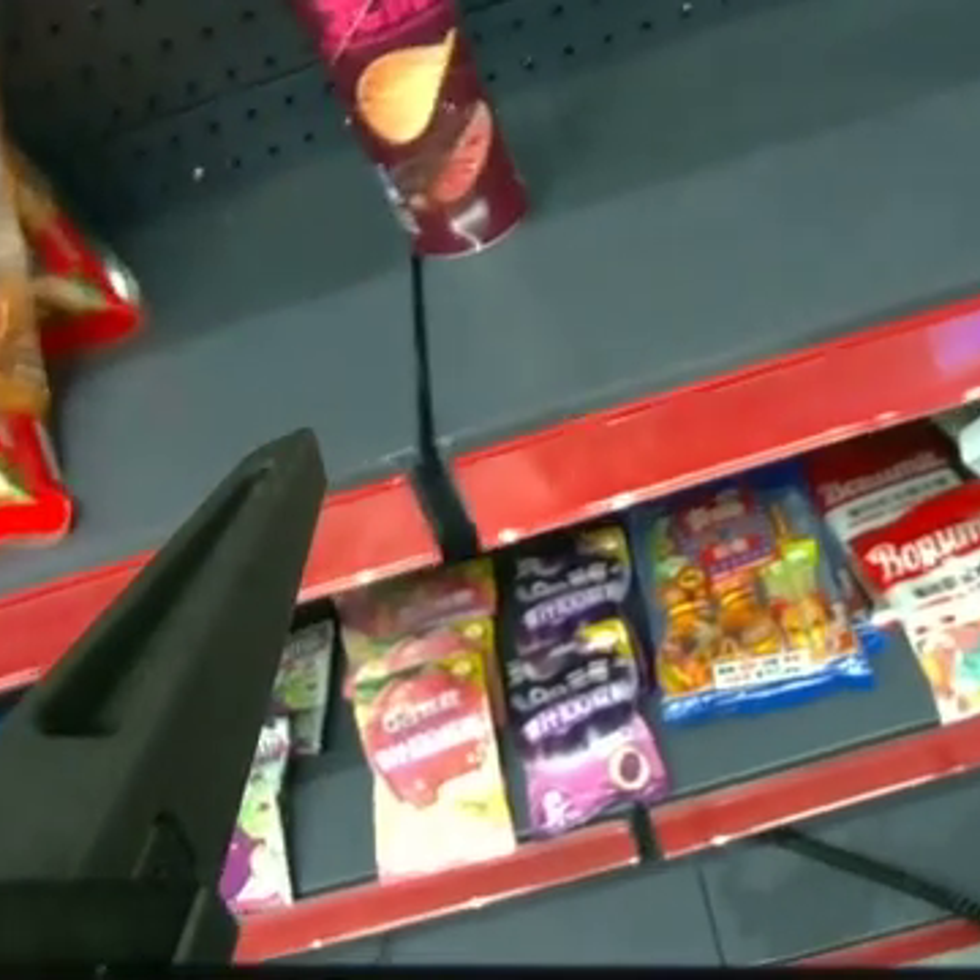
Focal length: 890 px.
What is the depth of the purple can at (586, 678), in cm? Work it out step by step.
Actual span: about 11.4 cm
Opposite edges: (507, 693), (641, 669)
Apparent span = sqrt((641 - 507)^2 + (693 - 669)^2) = 136 px
Distance from the camera = focal length * actual span / apparent span = 890 * 11.4 / 136 = 74.6 cm
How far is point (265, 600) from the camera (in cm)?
10.4
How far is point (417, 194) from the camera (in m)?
0.410
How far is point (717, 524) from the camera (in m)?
0.753
